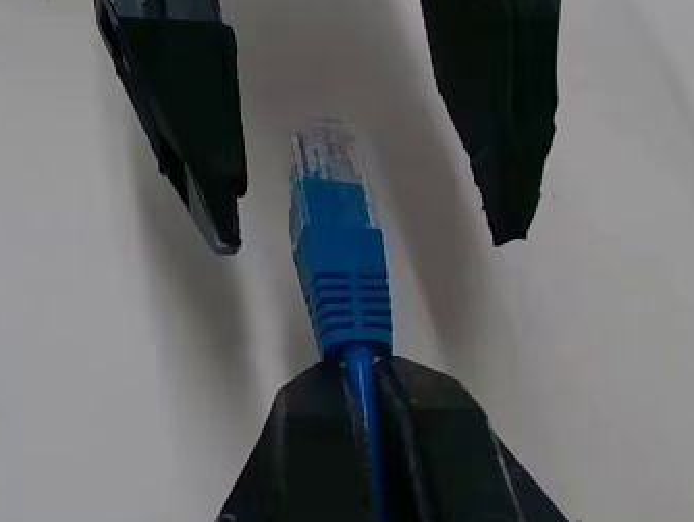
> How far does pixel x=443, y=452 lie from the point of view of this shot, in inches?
3
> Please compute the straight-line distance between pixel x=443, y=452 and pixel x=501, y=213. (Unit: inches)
3
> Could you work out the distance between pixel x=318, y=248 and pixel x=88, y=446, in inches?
3
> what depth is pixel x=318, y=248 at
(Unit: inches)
4
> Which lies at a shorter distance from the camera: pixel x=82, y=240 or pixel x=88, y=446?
pixel x=88, y=446
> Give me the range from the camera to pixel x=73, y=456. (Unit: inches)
6
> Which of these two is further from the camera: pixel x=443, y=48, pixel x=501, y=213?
pixel x=443, y=48
